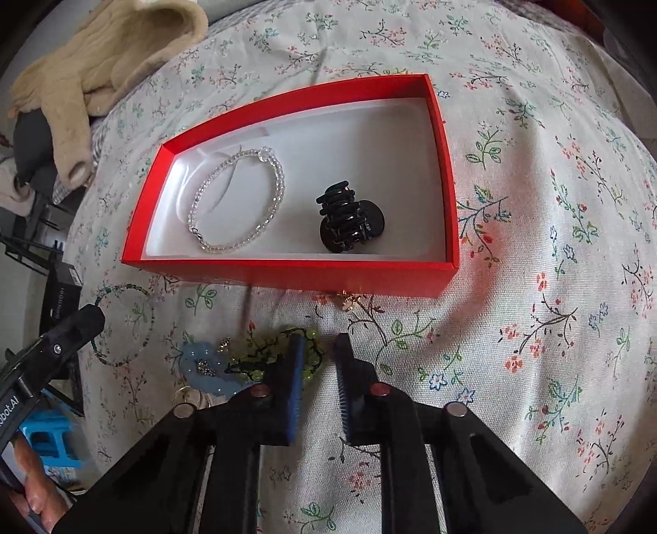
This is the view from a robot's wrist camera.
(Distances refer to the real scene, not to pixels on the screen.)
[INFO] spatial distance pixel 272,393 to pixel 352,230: 2.4 inches.
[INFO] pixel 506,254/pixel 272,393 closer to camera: Pixel 272,393.
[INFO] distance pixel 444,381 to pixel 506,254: 2.8 inches.
